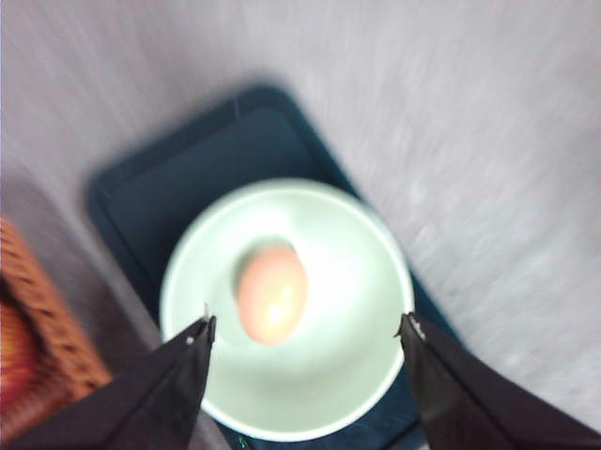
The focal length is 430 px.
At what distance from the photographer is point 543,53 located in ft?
1.164

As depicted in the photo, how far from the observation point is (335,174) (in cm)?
31.4

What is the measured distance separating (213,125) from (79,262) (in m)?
0.132

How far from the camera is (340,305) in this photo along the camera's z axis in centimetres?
28.5

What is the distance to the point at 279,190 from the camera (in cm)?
25.0

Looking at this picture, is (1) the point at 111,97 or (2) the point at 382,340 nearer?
(2) the point at 382,340

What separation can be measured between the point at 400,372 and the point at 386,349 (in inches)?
2.30

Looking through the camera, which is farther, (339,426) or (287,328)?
(287,328)

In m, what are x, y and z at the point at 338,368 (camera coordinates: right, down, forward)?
(0.016, 0.090, 0.267)

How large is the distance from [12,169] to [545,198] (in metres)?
0.388

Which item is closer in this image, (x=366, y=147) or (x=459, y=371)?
(x=459, y=371)

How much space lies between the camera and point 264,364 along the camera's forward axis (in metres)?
0.279

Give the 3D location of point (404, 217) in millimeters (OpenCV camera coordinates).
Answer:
(68, -6, 318)

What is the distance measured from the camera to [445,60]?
0.345 metres

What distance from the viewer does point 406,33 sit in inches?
13.63

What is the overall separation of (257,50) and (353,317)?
0.214m

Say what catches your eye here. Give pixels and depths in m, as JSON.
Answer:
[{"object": "bowl", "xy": [357, 310], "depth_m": 0.276}]

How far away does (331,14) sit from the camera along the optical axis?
343 mm
